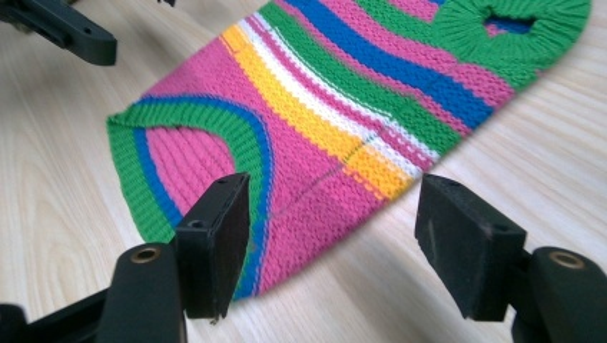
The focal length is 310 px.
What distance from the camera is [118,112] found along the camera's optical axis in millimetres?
219

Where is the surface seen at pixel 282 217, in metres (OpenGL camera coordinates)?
(-0.009, -0.022, -0.144)

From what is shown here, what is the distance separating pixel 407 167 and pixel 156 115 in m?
0.155

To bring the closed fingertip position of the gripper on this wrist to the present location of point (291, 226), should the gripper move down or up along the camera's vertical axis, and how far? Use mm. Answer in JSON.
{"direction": "down", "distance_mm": 19}

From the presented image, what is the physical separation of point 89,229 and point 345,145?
154 mm

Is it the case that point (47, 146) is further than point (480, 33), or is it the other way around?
point (47, 146)

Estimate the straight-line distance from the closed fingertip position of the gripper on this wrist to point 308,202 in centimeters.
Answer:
3.4

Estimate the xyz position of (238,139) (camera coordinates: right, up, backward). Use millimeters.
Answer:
(-36, 18, -172)

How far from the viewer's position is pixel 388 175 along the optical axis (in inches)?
5.56

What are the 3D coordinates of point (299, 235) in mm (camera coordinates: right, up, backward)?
(-1, -28, -139)

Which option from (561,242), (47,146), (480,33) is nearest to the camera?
(561,242)

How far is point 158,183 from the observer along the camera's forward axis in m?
0.177

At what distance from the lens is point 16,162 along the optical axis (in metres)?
0.223

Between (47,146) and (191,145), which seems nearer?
(191,145)

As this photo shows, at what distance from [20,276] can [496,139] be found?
26.2cm

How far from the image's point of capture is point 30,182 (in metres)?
0.210

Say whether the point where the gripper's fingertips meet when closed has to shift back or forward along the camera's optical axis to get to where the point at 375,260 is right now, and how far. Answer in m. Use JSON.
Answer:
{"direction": "forward", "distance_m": 0.019}

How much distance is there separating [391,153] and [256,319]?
95 millimetres

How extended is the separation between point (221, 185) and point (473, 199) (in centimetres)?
6.8

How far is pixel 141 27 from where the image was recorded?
0.258 metres

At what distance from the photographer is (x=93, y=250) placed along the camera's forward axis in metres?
0.172

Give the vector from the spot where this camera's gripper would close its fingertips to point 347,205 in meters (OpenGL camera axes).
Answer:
(0.011, -0.009, -0.027)

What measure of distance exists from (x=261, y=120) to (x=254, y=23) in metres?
0.084

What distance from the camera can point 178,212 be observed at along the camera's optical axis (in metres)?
0.165

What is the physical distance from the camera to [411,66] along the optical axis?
16.4 centimetres

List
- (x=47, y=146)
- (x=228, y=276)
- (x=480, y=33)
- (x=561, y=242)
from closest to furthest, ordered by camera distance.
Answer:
(x=228, y=276) → (x=561, y=242) → (x=480, y=33) → (x=47, y=146)

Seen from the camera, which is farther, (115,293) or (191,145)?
(191,145)
